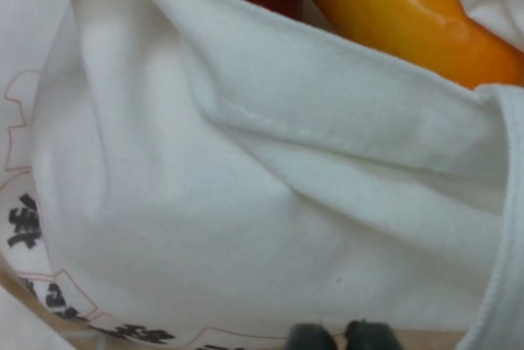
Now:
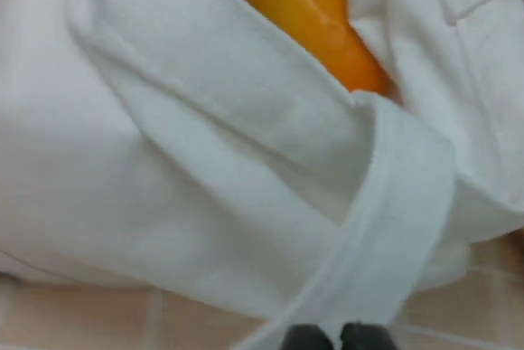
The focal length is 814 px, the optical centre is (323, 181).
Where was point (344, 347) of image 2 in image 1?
on the gripper
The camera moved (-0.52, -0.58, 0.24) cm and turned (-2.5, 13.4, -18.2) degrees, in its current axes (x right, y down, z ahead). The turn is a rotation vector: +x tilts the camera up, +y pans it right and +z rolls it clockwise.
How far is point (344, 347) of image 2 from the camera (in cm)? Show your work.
In image 1: it moves with the camera, so can't triangulate
Depth by eye: about 10.7 cm
